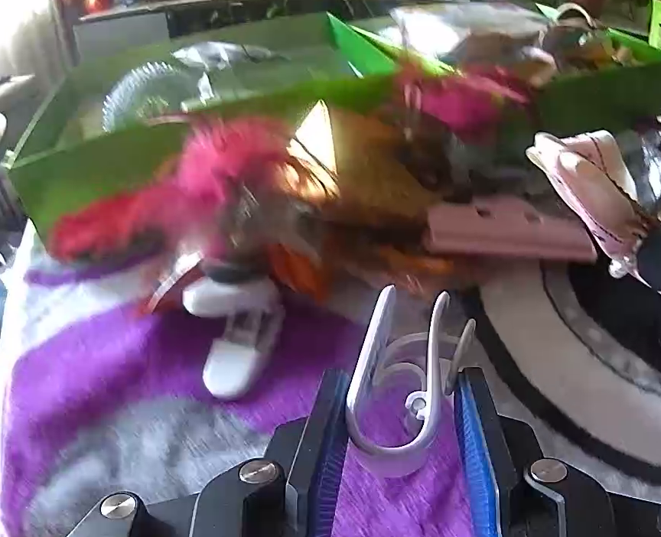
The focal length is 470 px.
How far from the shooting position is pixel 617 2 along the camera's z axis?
43.38 inches

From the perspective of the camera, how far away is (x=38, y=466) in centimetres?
17.8

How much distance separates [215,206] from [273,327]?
6.9cm

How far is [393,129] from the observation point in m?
0.240

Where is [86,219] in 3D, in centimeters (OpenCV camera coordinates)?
(-10.2, -2.0, 17.7)

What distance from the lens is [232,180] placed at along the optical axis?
0.591 feet

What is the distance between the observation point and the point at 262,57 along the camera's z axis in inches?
13.93

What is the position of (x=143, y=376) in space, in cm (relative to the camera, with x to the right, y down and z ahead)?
(-9.3, 5.2, 21.5)

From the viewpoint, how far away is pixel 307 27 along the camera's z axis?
434 millimetres

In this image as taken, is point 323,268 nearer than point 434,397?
No

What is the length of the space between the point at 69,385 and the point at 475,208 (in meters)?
0.235

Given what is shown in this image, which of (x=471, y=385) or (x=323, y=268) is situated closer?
(x=471, y=385)

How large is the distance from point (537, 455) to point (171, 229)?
16.9 centimetres

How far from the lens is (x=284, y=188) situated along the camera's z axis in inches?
7.90

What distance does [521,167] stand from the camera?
299 millimetres

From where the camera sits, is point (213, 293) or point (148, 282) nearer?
point (213, 293)

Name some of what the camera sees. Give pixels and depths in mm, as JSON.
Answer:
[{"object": "lilac clip", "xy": [400, 395], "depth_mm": 126}, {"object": "plush rug", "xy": [118, 418], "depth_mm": 200}]

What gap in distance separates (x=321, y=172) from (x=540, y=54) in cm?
19.8
